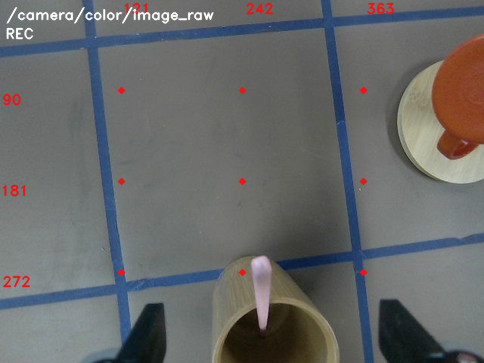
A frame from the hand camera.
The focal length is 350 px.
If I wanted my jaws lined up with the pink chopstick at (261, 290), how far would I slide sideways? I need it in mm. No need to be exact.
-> 3 millimetres to the left.
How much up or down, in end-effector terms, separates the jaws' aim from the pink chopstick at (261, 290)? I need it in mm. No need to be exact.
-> 5 millimetres up.
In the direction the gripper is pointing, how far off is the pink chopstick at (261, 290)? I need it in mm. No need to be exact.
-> 8 millimetres.
